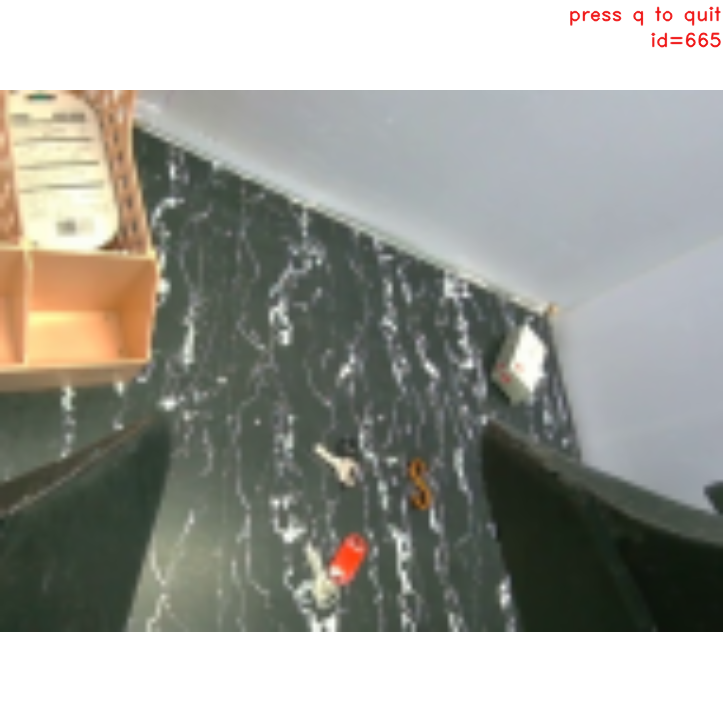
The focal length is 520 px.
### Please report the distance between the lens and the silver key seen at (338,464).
505 millimeters.

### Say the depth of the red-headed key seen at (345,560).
467 millimeters.

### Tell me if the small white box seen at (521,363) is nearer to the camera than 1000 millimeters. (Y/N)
Y.

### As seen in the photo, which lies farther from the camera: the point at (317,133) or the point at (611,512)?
The point at (317,133).

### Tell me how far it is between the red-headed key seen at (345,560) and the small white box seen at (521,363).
399 millimeters.

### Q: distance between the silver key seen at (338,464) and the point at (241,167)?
347 millimeters.

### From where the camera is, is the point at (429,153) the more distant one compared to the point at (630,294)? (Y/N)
N.

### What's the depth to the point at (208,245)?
510 millimeters.

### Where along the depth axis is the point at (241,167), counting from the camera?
582 millimeters.

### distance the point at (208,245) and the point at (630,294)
701 millimeters.

